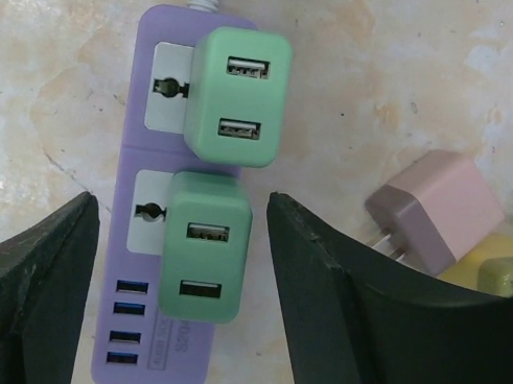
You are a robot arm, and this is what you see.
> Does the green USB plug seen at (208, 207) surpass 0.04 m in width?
no
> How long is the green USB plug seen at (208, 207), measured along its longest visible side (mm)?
45 mm
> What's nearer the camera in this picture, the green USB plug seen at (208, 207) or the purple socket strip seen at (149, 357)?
the green USB plug
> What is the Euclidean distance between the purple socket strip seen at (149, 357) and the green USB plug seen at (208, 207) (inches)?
3.5 in
